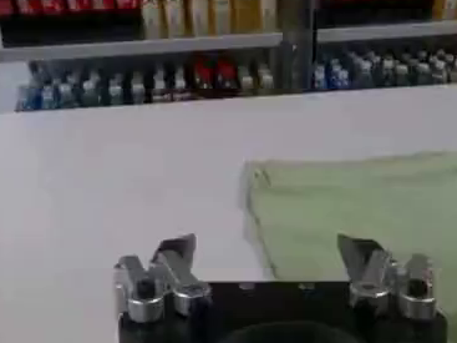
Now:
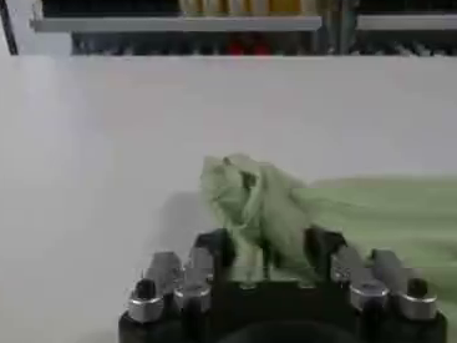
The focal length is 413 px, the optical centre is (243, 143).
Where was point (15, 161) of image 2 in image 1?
[82, 237]
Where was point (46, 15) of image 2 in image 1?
[6, 45]
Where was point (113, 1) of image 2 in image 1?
[76, 28]
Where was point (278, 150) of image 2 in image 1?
[306, 201]
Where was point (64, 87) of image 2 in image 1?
[85, 148]
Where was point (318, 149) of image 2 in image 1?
[338, 196]
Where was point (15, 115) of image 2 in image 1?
[54, 184]
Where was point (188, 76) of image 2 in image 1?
[198, 126]
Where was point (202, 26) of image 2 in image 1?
[167, 48]
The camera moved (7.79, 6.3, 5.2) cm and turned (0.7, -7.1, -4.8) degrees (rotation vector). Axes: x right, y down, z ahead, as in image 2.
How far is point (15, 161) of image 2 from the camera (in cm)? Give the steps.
Match in image 1: (82, 237)
Lens distortion: small
Corrected for the turn = (82, 237) rotated by (-0.7, 7.1, 4.8) degrees = (131, 227)
Parallax in x = 131 - 15 = 116 px
Pixels from centre = 131 - 243 = -112 px
Depth = (focal length * move right - pixels from centre * move ahead) / parallax = (413 * 7.79 - (-112) * 5.2) / 116 = (3217.27 - (-582.4)) / 116 = 3799.67 / 116 = 32.8 cm
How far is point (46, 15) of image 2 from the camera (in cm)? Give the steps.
Match in image 1: (6, 45)
Lens distortion: small
Corrected for the turn = (6, 45) rotated by (-0.7, 7.1, 4.8) degrees = (78, 40)
Parallax in x = 78 - 46 = 32 px
Pixels from centre = 78 - 243 = -165 px
Depth = (focal length * move right - pixels from centre * move ahead) / parallax = (413 * 7.79 - (-165) * 5.2) / 32 = (3217.27 - (-858)) / 32 = 4075.27 / 32 = 127.4 cm
